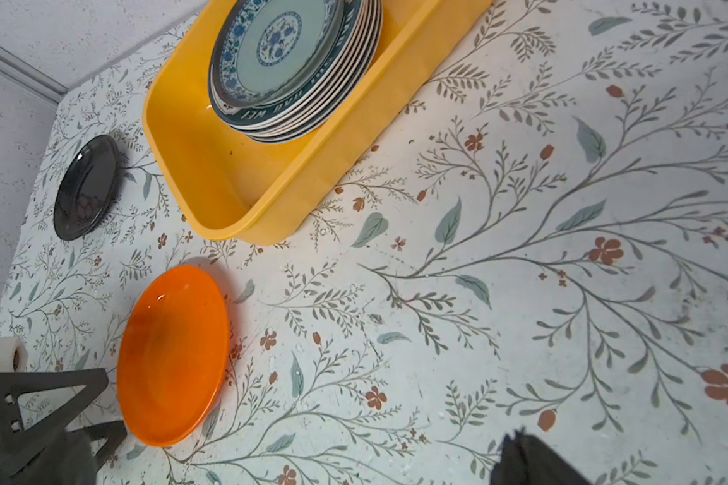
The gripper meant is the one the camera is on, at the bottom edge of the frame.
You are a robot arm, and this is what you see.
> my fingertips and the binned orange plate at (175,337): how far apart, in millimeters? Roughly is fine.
Around 350 mm
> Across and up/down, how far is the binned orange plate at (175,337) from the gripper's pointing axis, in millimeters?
123 mm left and 197 mm down
